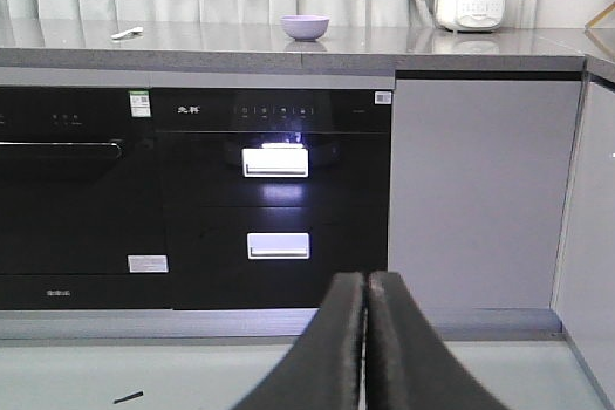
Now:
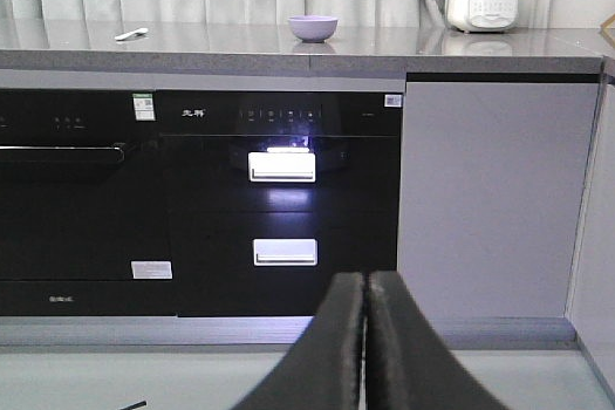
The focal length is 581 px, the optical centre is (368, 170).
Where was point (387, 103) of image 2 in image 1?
[377, 100]
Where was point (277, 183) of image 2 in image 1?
[270, 178]
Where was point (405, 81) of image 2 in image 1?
[395, 79]
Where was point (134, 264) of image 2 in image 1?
[130, 258]
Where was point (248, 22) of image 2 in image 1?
[242, 22]
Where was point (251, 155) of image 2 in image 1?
[245, 151]
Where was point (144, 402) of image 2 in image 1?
[141, 392]
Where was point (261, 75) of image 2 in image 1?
[255, 73]
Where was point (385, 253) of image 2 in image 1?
[376, 247]
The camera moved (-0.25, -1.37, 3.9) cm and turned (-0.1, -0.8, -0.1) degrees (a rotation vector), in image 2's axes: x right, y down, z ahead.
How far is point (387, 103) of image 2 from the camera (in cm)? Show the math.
Same point in image 1: (377, 100)
Lens distortion: small
With the camera's turn undone = (377, 100) rotated by (0.1, 0.8, 0.1) degrees = (385, 99)
Disparity in y = 99 - 103 = -4 px, too small to triangulate
Estimated depth ~ 138.9 cm
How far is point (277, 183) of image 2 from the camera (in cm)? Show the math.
Same point in image 1: (270, 178)
Lens distortion: small
With the camera's turn undone = (270, 178) rotated by (0.1, 0.8, 0.1) degrees = (278, 177)
Disparity in y = 177 - 183 = -6 px, too small to triangulate
Estimated depth ~ 139.7 cm
